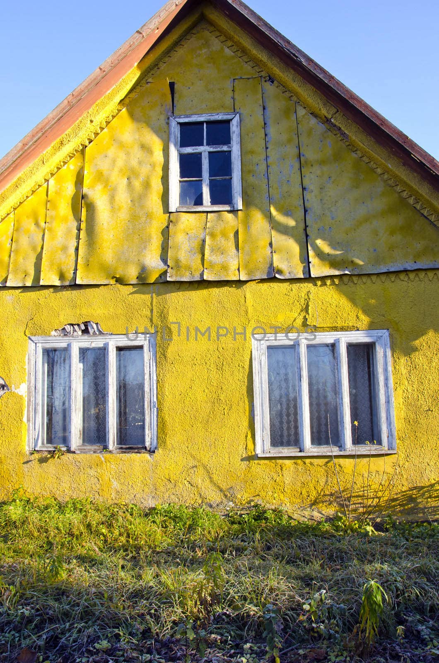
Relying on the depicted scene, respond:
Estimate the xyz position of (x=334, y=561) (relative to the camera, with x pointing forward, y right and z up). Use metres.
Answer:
(4.29, 1.02, -2.03)

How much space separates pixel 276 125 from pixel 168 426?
3828mm

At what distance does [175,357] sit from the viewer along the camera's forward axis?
5602 millimetres

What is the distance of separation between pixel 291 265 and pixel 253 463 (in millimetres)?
2256

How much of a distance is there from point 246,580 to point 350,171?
14.7ft

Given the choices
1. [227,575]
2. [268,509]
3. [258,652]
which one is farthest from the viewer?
[268,509]

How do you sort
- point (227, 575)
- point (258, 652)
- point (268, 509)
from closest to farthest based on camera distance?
point (258, 652)
point (227, 575)
point (268, 509)

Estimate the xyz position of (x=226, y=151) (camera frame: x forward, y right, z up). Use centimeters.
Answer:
(607, 9, 224)

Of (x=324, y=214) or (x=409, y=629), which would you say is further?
(x=324, y=214)

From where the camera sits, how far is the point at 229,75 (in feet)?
20.1

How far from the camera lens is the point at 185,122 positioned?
6.09 m

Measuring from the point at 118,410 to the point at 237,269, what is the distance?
7.04ft

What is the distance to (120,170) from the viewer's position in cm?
600

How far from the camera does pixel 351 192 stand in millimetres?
5668

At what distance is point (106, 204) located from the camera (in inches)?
233

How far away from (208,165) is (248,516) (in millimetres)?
4141

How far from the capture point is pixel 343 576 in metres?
3.80

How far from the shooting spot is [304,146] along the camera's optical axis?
19.2 feet

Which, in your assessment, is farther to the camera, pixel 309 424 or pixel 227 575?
pixel 309 424

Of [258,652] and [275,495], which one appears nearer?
[258,652]

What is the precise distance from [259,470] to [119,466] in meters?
1.59

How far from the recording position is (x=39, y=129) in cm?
543

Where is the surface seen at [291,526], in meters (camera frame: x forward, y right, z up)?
(4.94, 0.73, -1.98)
